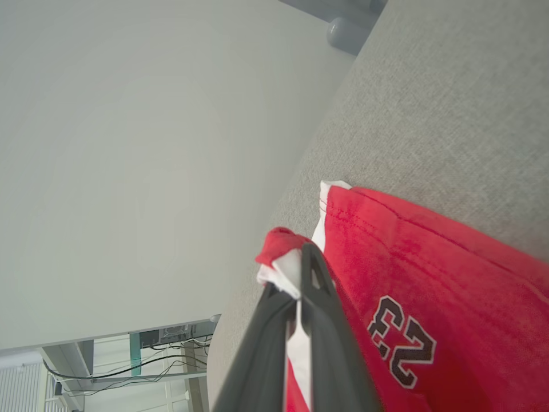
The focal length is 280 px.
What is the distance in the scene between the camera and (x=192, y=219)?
2.081 feet

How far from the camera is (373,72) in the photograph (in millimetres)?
184

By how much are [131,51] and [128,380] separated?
142.2 cm

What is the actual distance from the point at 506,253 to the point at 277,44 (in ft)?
1.314

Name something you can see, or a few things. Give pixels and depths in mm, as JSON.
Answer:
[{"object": "rounded grey post", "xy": [347, 31], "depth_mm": 402}, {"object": "garment", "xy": [445, 309], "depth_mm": 102}]

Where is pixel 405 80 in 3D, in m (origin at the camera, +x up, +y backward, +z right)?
(0.067, -0.151, 0.070)

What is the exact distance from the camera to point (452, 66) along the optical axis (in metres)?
0.123

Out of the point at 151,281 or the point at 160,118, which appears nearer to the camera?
the point at 160,118

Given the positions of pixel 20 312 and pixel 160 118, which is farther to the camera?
pixel 20 312

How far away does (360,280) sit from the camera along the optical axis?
0.145m

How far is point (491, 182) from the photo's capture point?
99 mm

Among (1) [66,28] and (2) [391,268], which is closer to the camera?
(2) [391,268]

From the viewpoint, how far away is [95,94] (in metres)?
0.413

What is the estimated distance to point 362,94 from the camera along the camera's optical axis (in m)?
0.192

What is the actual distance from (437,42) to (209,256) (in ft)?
2.248

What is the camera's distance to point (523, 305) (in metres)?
0.079

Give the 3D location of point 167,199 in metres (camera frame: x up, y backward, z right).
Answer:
(0.012, -0.579, -0.212)

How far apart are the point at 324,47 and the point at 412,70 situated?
1.020 feet
